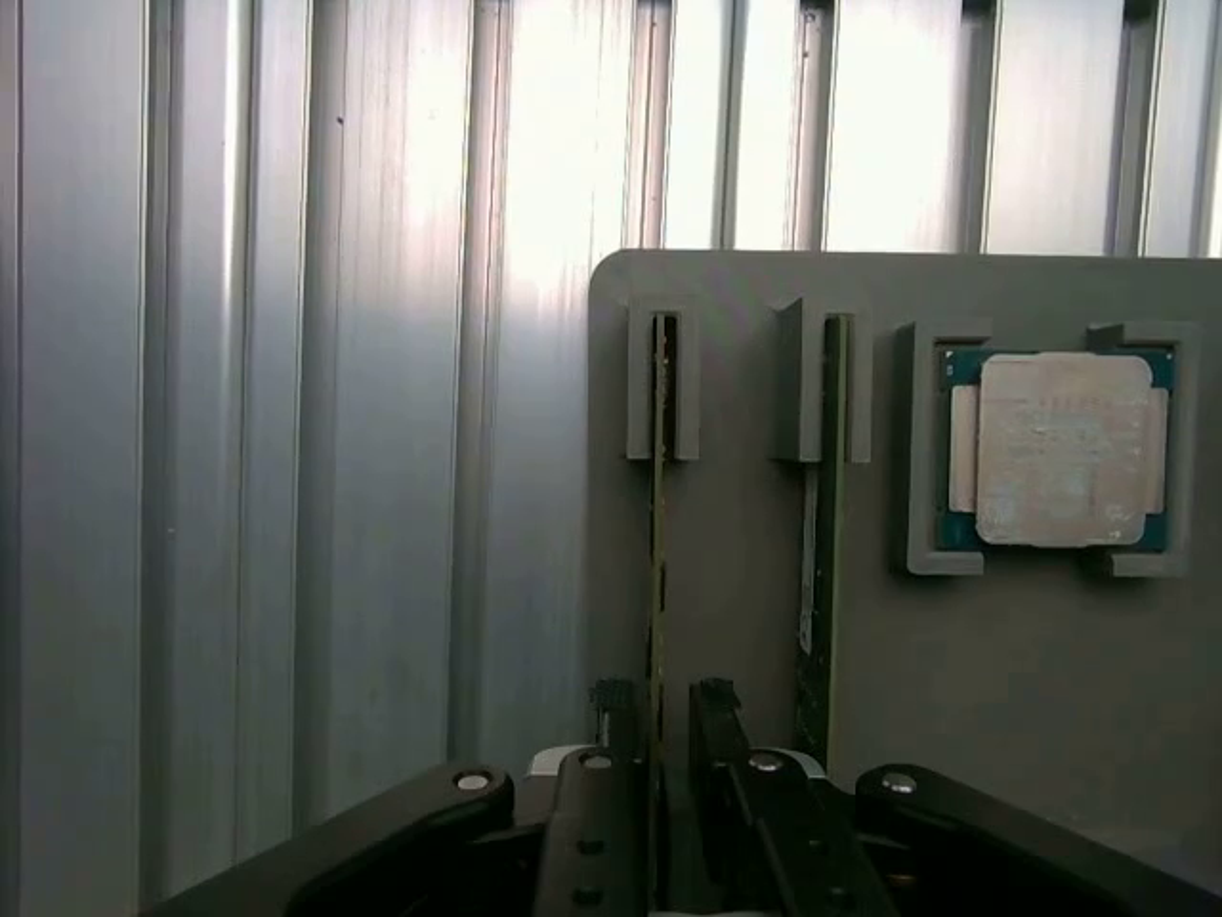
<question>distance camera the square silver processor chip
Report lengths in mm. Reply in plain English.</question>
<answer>The distance from the camera to the square silver processor chip is 166 mm.</answer>
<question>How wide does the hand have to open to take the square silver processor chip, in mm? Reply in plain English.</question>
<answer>The width across the square silver processor chip works out to 41 mm.</answer>
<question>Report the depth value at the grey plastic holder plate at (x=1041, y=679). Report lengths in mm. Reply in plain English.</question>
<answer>The distance from the camera to the grey plastic holder plate at (x=1041, y=679) is 181 mm.</answer>
